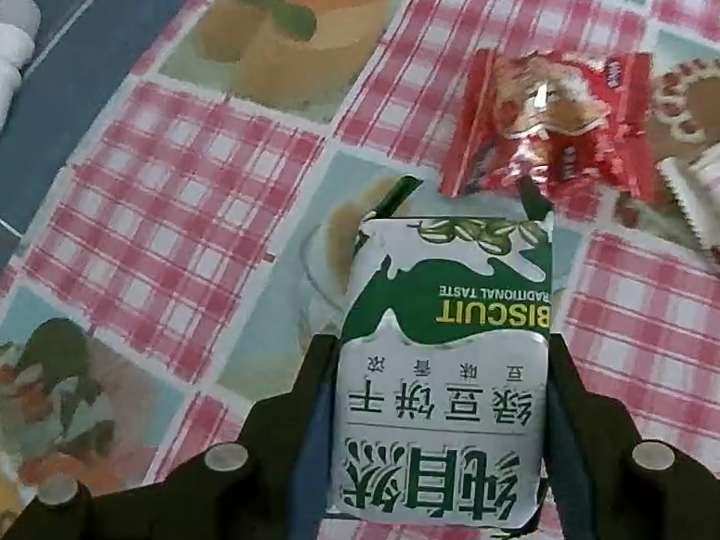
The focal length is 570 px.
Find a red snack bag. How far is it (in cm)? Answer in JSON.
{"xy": [555, 122], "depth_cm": 21.5}
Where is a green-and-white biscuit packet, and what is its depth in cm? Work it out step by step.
Position in the image: (442, 372)
Endpoints: (339, 359), (546, 372)
Apparent size = √((546 - 339)² + (372 - 359)²) = 207 px
Real size ≈ 3.8 cm
Depth = focal length · real size / apparent size = 570 · 3.8 / 207 = 10.5 cm
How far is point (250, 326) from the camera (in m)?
0.216
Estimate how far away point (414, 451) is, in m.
0.097
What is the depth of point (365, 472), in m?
0.096
